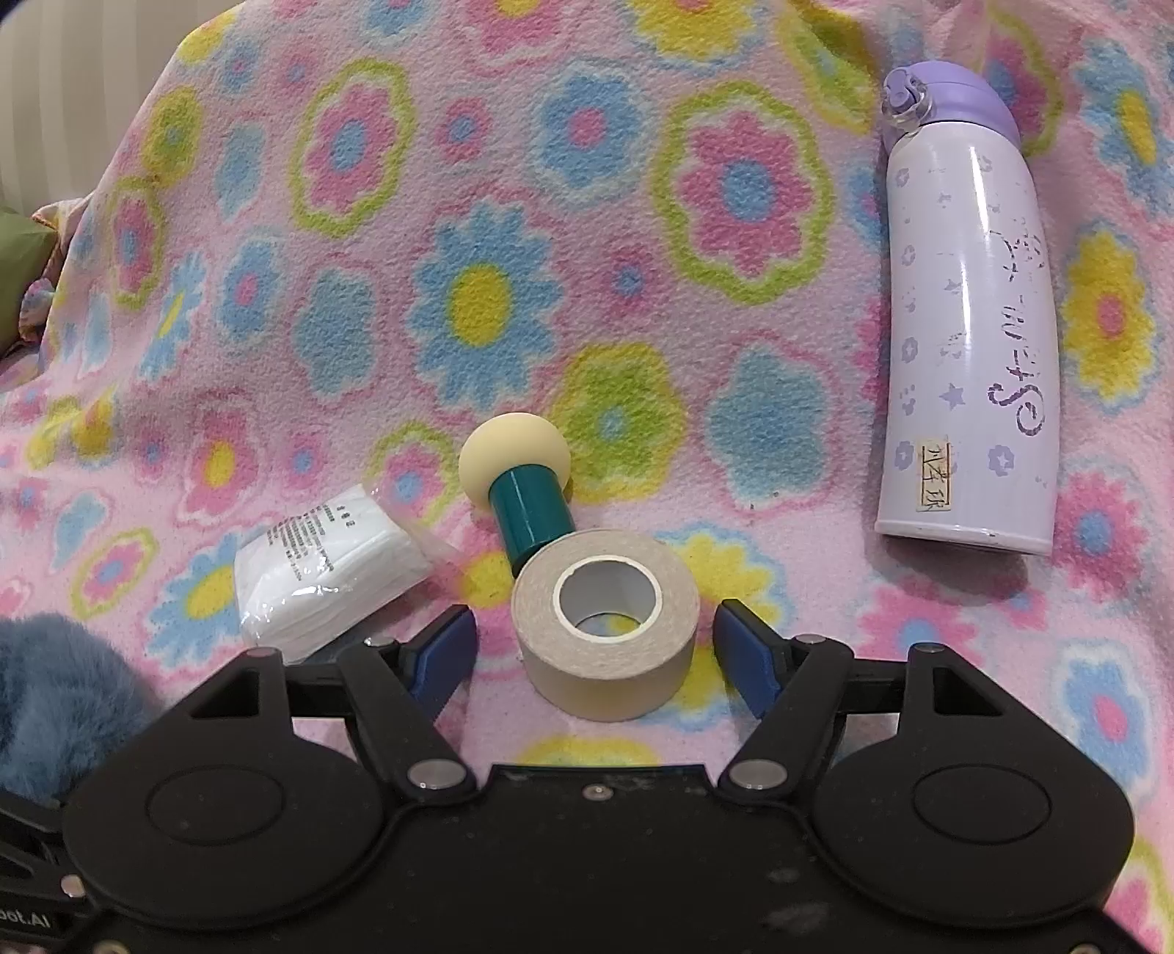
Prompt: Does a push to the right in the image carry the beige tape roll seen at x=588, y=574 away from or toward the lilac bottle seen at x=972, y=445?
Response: Toward.

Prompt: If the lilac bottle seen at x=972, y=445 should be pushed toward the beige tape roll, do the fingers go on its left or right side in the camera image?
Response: Right.

